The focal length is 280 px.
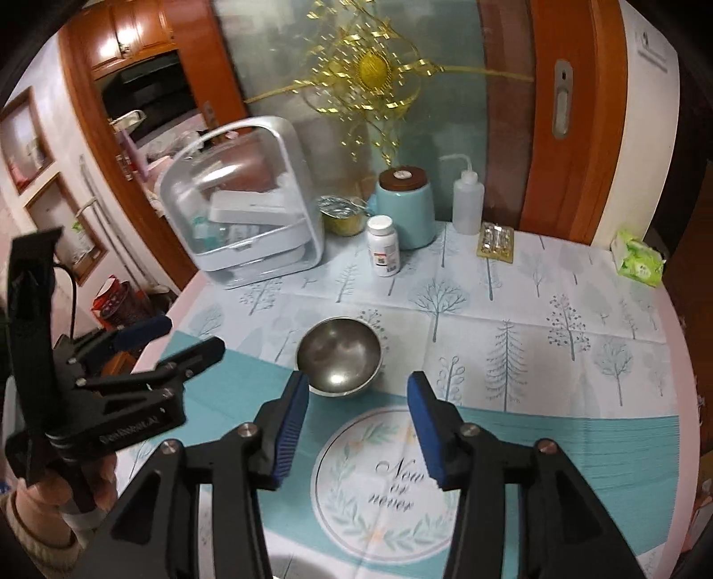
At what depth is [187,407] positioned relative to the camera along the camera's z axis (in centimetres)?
37.2

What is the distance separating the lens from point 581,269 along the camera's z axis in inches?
15.78

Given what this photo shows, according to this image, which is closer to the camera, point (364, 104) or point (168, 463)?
point (168, 463)

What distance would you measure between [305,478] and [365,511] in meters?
0.086

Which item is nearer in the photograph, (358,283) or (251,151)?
(251,151)

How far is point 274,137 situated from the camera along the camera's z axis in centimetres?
35.4

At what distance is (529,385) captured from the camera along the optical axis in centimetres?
30.5

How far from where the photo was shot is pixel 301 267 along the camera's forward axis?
0.514 m

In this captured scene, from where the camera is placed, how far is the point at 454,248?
1.609 ft

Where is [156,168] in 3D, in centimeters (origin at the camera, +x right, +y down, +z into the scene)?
(-100.8, -69.6, 95.3)

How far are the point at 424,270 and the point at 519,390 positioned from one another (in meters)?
0.259

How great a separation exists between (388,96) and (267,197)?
0.296m

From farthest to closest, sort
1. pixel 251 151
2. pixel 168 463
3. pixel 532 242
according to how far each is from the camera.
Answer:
pixel 532 242 > pixel 251 151 > pixel 168 463

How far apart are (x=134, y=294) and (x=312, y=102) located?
4.309 ft

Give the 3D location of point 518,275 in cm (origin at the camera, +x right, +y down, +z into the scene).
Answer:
(28.6, -5.6, 42.3)

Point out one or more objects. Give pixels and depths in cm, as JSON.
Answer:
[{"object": "steel bowl", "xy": [340, 356], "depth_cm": 35.8}, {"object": "printed round emblem", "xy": [383, 485], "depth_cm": 26.9}, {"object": "tree-printed cloth", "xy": [490, 311], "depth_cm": 39.0}]

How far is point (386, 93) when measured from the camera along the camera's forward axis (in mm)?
391

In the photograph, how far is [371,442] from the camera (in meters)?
0.306
